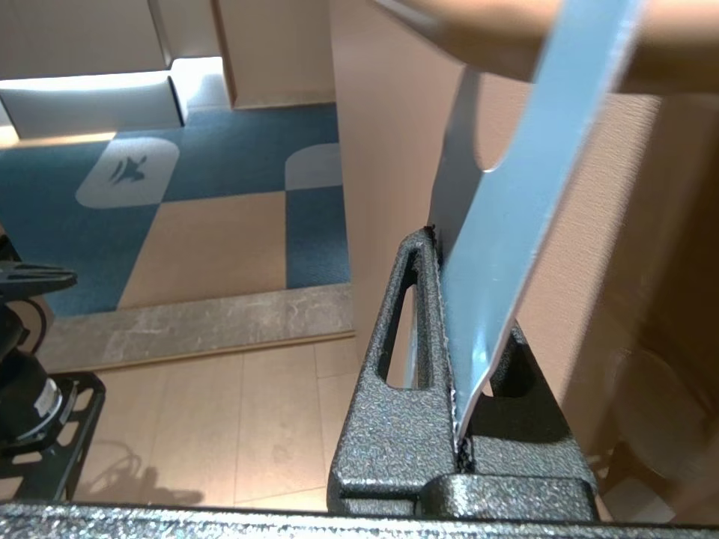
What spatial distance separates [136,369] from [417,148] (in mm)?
1240

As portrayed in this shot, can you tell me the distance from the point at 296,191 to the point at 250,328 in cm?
83.4

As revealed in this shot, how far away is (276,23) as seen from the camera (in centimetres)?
283.5

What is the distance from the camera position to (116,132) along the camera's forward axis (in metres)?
2.808

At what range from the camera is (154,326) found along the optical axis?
4.820 feet

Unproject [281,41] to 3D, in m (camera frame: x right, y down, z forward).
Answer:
(-0.461, -1.354, 2.897)

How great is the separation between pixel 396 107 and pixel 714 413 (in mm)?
384

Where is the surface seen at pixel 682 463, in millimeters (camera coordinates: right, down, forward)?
(82, 49, 116)

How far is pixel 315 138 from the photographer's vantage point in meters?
2.539

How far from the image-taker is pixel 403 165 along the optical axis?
44.7 centimetres

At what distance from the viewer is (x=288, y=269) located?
1651 millimetres

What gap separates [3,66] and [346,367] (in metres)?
2.541

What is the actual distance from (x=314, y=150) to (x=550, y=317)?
91.15 inches

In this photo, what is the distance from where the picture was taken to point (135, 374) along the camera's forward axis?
135.3 cm

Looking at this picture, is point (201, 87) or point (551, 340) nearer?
point (551, 340)

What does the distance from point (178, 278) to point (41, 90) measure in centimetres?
174.3

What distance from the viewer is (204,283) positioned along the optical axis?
1.627 m

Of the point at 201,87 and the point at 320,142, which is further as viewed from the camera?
the point at 201,87

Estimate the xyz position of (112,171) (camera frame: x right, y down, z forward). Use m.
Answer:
(-1.176, -0.468, 2.384)

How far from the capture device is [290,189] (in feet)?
6.929

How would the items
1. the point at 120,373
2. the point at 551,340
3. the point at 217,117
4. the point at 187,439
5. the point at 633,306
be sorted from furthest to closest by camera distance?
1. the point at 217,117
2. the point at 120,373
3. the point at 187,439
4. the point at 551,340
5. the point at 633,306

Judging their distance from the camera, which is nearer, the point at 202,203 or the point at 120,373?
the point at 120,373

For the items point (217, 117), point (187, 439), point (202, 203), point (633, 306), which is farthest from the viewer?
point (217, 117)
